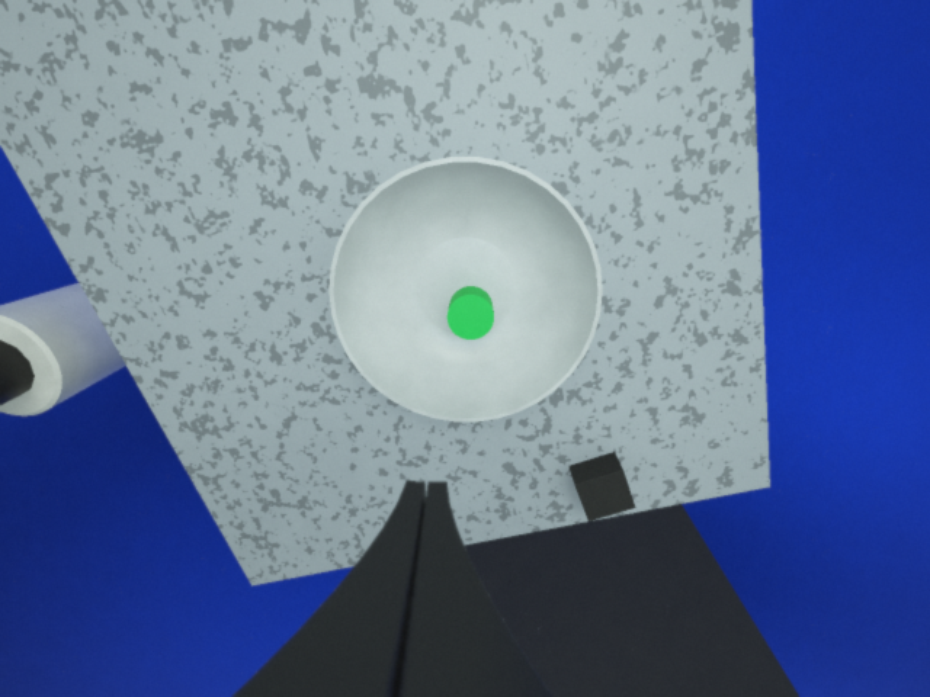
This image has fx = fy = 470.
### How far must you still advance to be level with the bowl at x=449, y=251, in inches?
Still 9.4 inches.

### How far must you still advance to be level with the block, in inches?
Still 8.5 inches.

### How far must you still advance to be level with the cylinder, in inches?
Still 8.4 inches.

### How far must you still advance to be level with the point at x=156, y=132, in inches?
Still 9.6 inches.

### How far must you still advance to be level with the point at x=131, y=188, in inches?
Still 9.7 inches.

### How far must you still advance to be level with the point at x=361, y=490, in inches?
Still 9.7 inches.

